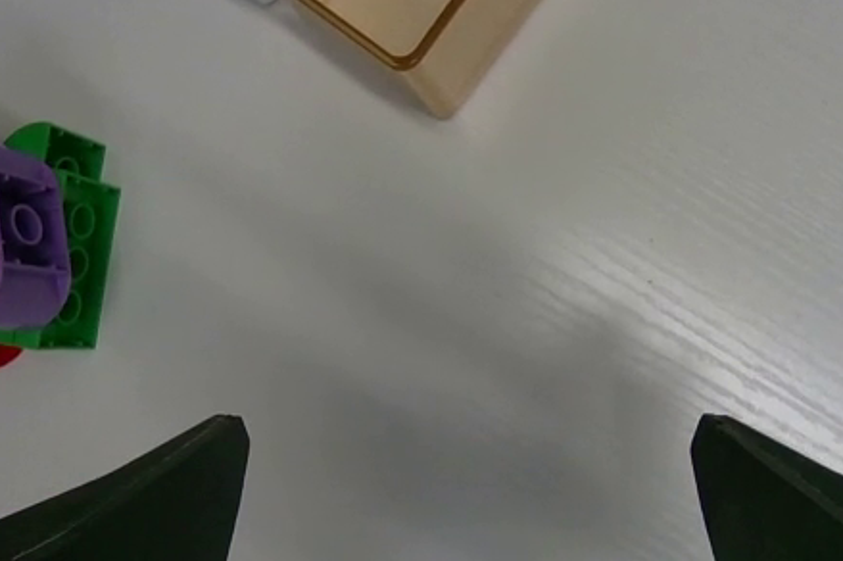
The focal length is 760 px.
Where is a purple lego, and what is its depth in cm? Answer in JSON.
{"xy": [8, 252], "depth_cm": 23.9}
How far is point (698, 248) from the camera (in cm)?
25.7
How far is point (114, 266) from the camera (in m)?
0.29
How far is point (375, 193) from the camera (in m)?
0.27
